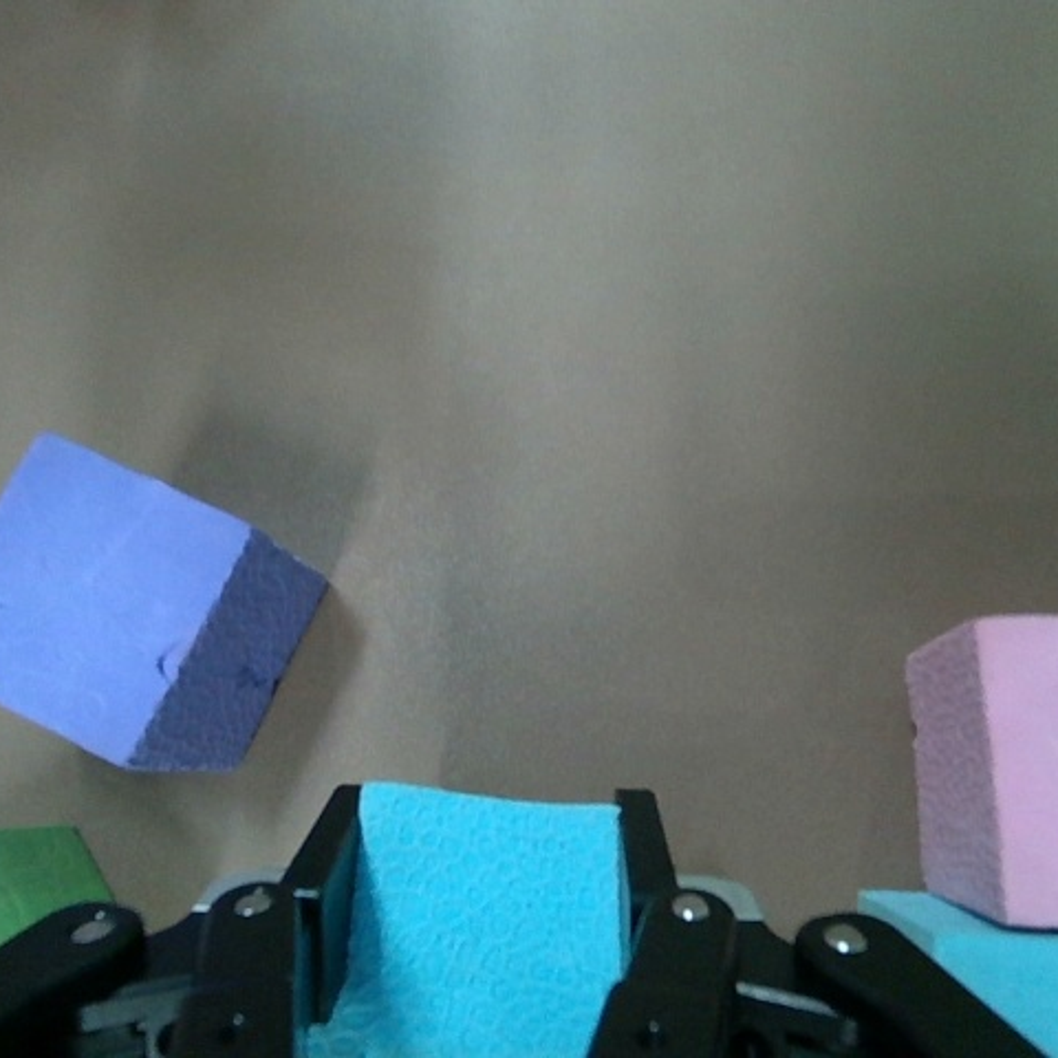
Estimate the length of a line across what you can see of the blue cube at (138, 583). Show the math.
Real size ≈ 5.7 cm
Edge pixels: (59, 735), (184, 497)
Size in the image = √((184 - 59)² + (735 - 497)²) = 269 px
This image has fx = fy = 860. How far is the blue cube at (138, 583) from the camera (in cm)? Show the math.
Distance from the camera = focal length · real size / size in the image = 860 · 5.7 / 269 = 18.2 cm
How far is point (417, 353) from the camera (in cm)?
26.3
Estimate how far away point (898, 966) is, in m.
0.103
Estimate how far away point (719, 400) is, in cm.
25.2
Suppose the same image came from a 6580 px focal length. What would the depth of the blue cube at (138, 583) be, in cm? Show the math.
Distance from the camera = focal length · real size / size in the image = 6580 · 5.7 / 269 = 139.4 cm
